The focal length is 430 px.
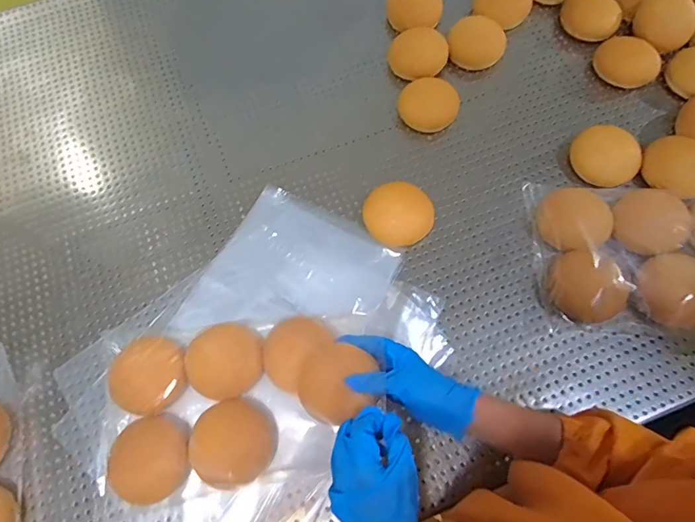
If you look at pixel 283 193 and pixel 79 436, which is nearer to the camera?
pixel 79 436

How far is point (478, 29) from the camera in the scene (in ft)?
2.391

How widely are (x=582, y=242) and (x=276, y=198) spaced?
445 mm

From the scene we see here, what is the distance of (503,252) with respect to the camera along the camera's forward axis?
2.062 ft

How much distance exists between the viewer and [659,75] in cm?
71.8

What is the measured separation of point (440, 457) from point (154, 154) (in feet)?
2.042

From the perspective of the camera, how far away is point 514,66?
2.473ft

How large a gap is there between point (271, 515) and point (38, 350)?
15.38 inches

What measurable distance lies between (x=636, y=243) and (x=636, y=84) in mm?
304

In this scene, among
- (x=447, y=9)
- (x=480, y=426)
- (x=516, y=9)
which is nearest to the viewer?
(x=480, y=426)

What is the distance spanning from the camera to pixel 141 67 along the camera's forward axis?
76.5cm

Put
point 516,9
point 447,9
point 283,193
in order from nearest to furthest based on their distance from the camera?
point 283,193
point 516,9
point 447,9

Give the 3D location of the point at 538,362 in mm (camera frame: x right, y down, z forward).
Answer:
(250, 134, 572)

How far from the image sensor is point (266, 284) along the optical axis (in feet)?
2.017

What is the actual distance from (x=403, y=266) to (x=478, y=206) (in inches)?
6.04

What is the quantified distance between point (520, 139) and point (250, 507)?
2.138 feet

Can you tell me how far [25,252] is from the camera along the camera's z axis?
64.6cm

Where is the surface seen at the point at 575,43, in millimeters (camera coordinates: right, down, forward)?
(395, -375, 761)

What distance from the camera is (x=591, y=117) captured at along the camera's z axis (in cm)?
70.0

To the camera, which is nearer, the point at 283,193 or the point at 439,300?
the point at 439,300

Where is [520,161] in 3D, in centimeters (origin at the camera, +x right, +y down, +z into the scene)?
(27.1, -15.5, 68.4)

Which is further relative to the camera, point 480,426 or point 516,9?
point 516,9

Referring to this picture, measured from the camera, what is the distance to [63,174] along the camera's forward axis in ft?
2.273
